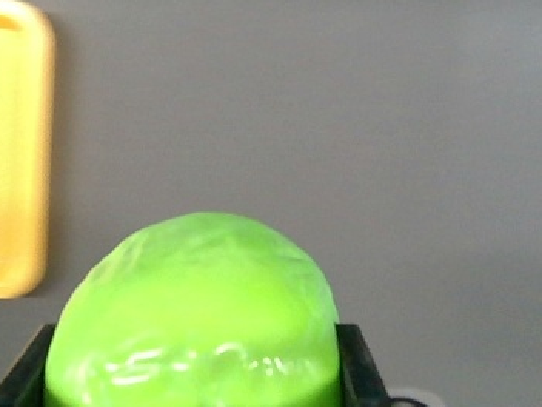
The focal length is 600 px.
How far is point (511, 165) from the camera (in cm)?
53.2
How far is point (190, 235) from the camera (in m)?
0.15
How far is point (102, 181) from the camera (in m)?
0.55
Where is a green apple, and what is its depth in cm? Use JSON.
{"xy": [194, 361], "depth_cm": 11.8}
